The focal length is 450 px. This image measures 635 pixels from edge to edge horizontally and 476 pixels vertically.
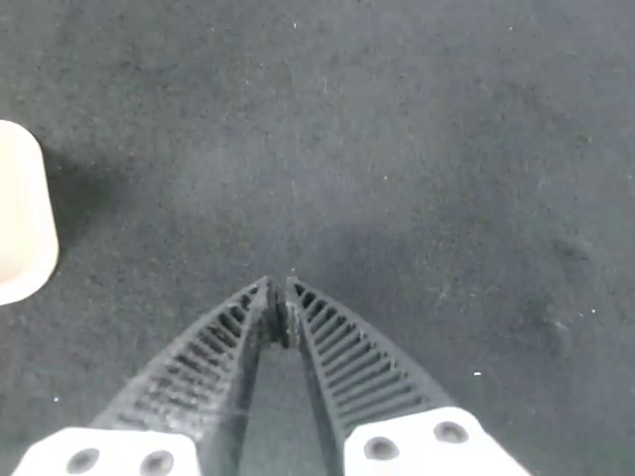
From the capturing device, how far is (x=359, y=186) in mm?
185

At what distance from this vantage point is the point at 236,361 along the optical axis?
0.323 feet

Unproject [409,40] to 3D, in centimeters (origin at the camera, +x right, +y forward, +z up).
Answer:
(4.3, 20.0, 8.5)

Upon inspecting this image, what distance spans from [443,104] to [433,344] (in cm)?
10.1

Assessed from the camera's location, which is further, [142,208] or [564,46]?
[564,46]

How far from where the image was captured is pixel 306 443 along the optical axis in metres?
0.164

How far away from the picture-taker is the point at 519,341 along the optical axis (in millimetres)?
176

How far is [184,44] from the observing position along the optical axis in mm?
193

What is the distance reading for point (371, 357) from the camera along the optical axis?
98 mm

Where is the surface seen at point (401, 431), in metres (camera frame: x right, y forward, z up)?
(0.015, 0.078, -0.035)

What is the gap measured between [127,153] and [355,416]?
144 mm

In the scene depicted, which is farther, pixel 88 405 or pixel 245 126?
pixel 245 126

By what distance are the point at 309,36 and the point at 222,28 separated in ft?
0.123

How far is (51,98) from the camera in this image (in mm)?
185

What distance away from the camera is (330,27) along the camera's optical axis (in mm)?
199

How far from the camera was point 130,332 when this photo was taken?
167 mm

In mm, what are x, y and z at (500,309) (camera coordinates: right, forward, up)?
(74, 178, -31)

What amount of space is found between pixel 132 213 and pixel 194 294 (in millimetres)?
41

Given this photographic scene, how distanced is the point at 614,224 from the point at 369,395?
15.7cm

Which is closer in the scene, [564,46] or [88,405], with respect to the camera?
[88,405]

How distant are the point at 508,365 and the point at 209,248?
124 mm
